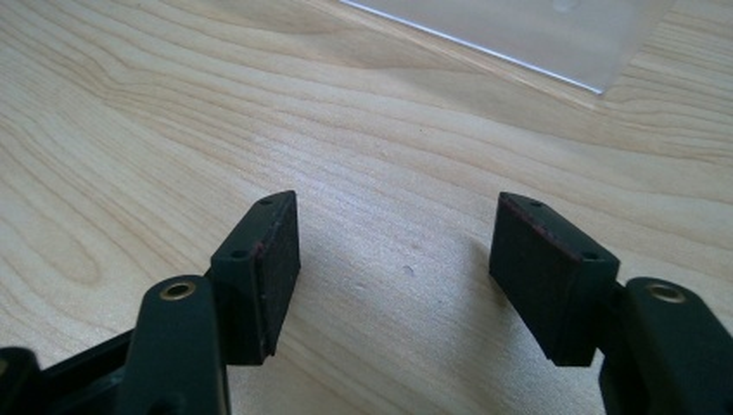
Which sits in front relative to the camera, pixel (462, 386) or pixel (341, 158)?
Pixel (462, 386)
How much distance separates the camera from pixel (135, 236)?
5 in
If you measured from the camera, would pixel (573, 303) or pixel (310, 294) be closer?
Pixel (573, 303)
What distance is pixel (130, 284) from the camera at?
5 in
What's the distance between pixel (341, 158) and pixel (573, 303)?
4 in
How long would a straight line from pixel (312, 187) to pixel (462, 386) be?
3 in
